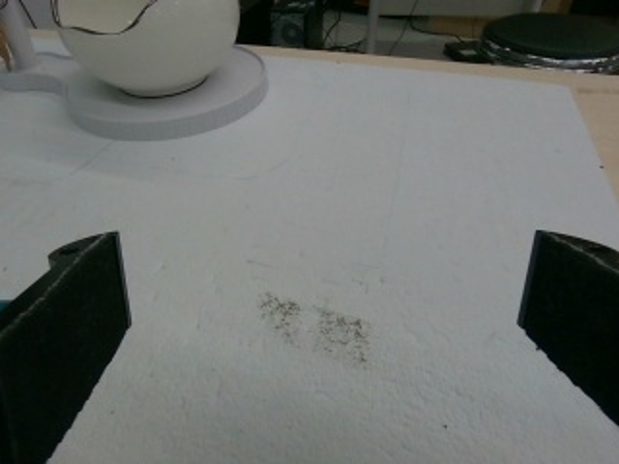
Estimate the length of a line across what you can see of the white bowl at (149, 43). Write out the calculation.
True size: about 11.4 cm
Edges: (66, 48), (231, 48)
Size in the image = 231 - 66 = 165 px
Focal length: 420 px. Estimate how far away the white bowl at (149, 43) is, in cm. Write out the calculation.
Distance = focal length * true size / size in the image = 420 * 11.4 / 165 = 29.0 cm
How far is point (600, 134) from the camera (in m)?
0.329
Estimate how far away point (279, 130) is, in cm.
30.8
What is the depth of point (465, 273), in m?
0.203
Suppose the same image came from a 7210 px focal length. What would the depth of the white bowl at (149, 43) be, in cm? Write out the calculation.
Distance = focal length * true size / size in the image = 7210 * 11.4 / 165 = 498.1 cm
